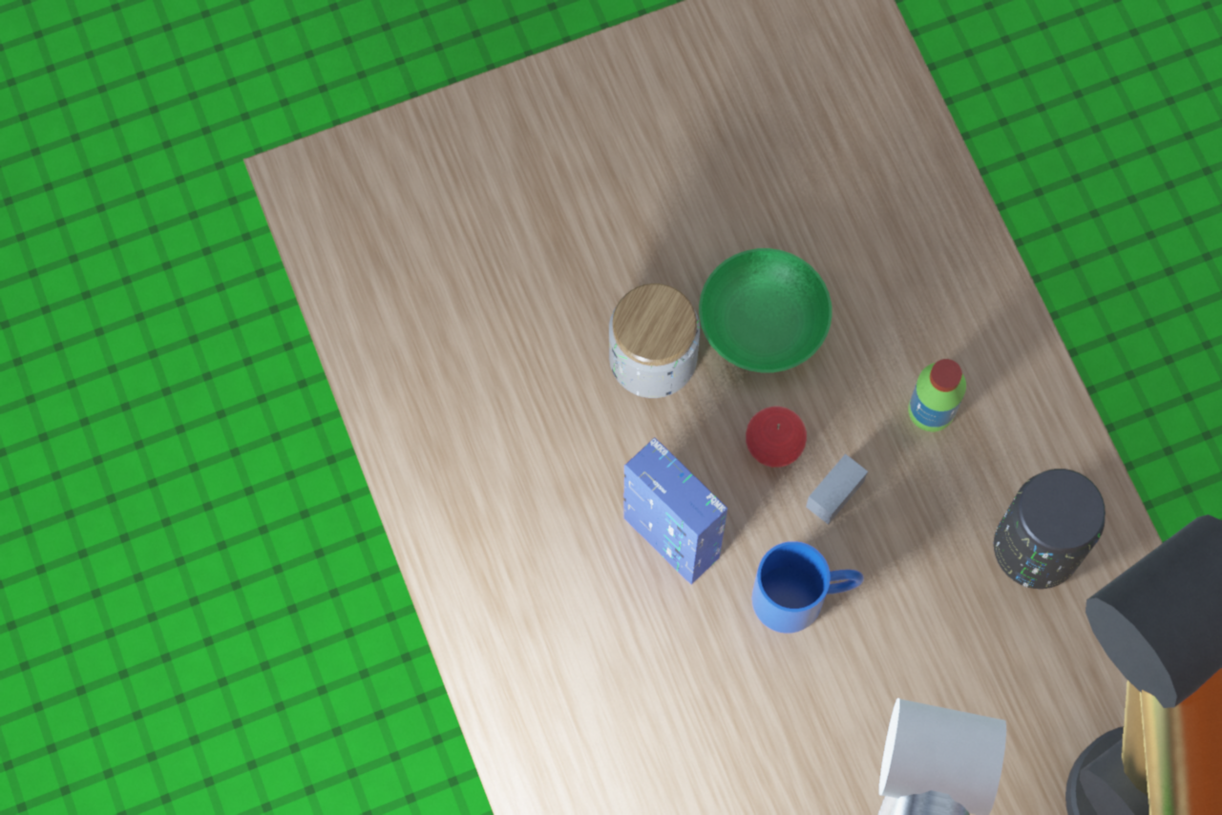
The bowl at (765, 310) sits eight feet from the camera.
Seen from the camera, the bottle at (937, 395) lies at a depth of seven feet.
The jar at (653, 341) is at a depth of seven feet.
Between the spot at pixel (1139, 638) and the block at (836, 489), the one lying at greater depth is the block at (836, 489).
